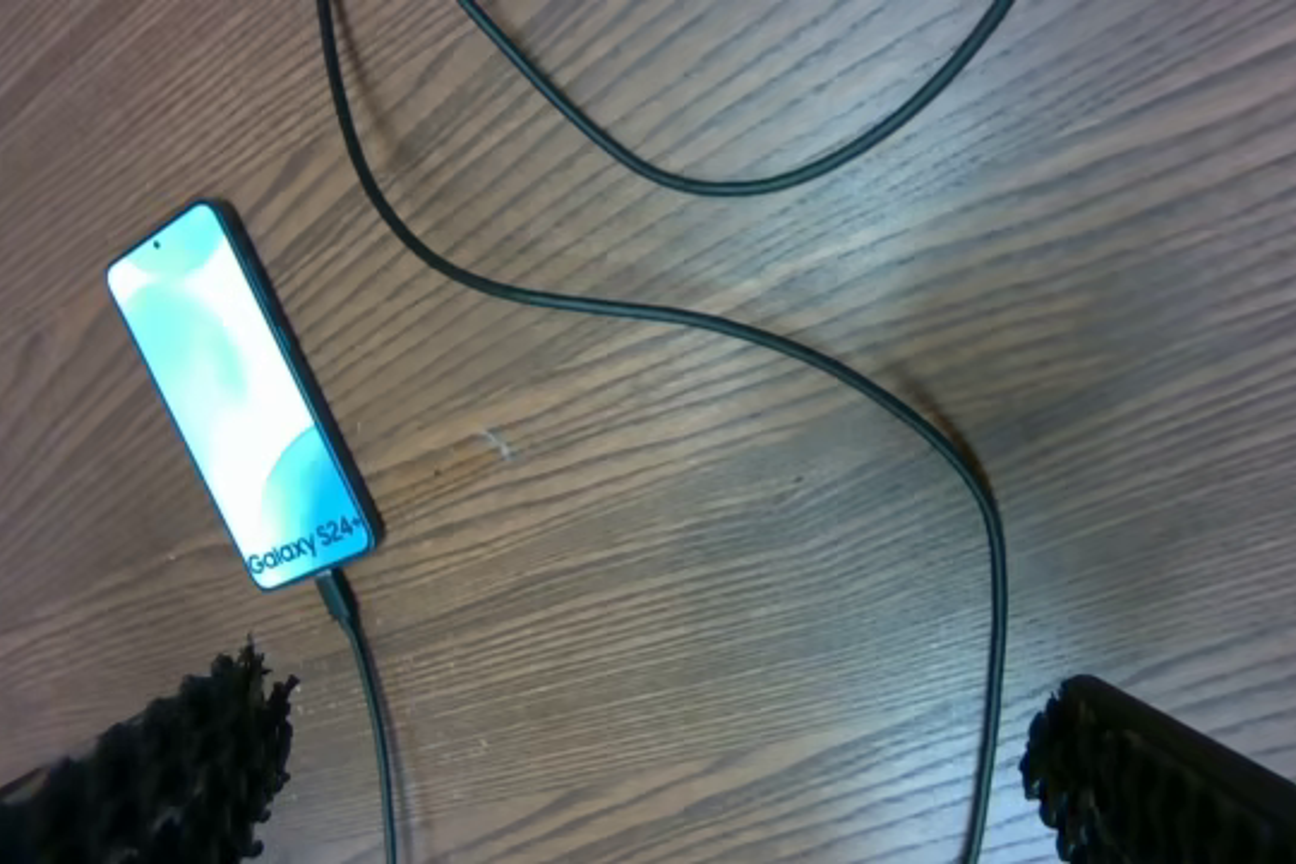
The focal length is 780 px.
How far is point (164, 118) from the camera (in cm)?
31.7
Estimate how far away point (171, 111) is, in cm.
31.5
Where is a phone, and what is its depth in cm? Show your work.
Position in the image: (190, 289)
Edge pixels: (160, 227), (323, 569)
Size in the image = sqrt((323 - 160)^2 + (569 - 227)^2) = 379 px
True size: about 15.7 cm
Distance from the camera = focal length * true size / size in the image = 780 * 15.7 / 379 = 32.3 cm
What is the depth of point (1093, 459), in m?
0.241
